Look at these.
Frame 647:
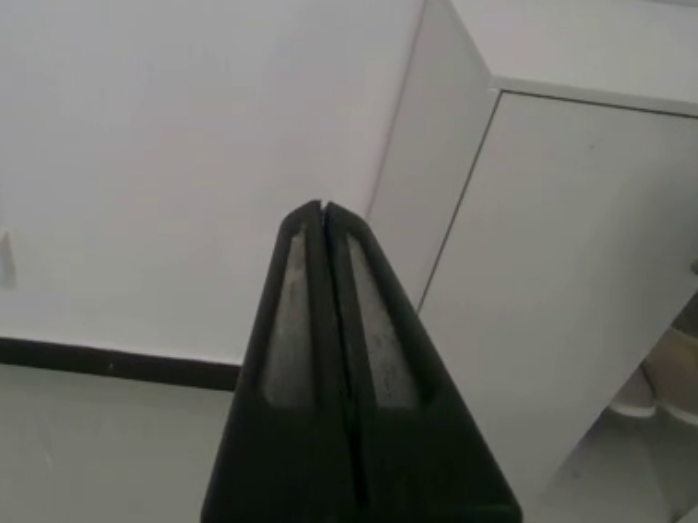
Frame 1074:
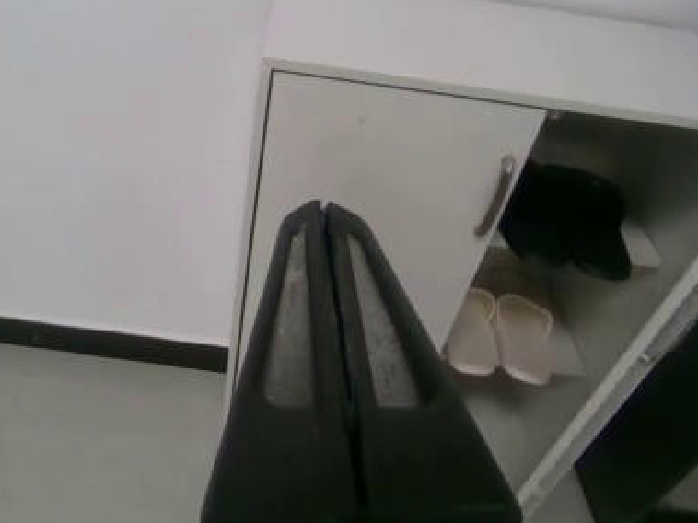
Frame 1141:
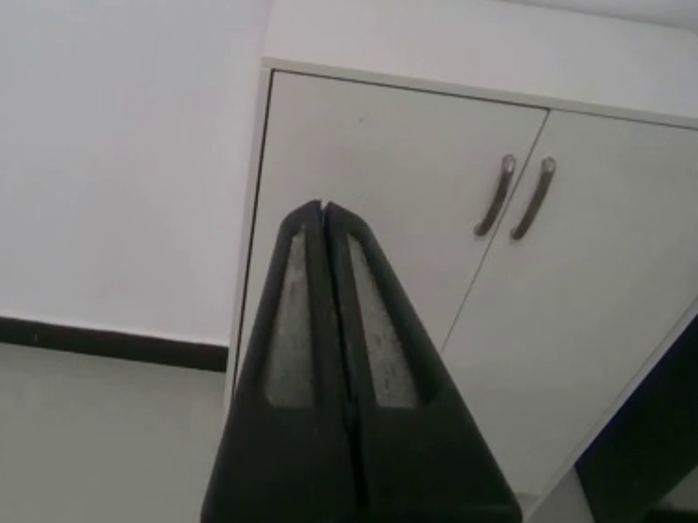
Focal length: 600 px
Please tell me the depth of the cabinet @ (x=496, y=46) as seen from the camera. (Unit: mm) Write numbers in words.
five hundred seventy-two millimetres
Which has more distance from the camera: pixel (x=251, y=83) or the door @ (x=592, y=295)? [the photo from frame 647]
pixel (x=251, y=83)
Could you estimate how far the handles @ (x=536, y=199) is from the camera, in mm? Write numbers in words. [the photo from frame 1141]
five hundred sixty millimetres
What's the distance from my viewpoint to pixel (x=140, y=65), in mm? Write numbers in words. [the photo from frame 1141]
seven hundred twenty-four millimetres
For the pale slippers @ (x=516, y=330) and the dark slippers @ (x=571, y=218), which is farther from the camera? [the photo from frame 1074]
the pale slippers
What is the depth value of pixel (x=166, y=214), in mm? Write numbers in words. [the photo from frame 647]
seven hundred eighty millimetres
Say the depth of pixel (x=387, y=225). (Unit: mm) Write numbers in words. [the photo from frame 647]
six hundred seventy-four millimetres
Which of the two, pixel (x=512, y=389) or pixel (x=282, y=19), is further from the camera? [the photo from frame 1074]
pixel (x=512, y=389)
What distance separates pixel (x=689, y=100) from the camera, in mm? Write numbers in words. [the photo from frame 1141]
five hundred fifty millimetres
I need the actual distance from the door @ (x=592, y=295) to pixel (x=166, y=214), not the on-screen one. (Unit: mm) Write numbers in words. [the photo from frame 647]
five hundred eighteen millimetres
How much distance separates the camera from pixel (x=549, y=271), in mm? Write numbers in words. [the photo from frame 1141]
six hundred twenty-six millimetres
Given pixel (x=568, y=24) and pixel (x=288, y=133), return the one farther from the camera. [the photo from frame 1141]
pixel (x=568, y=24)
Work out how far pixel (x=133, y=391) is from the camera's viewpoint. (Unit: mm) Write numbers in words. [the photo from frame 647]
nine hundred seventy-three millimetres
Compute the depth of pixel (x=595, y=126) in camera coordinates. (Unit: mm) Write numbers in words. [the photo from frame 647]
four hundred twenty-seven millimetres
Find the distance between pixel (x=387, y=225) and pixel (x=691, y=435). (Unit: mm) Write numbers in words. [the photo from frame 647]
five hundred thirty millimetres
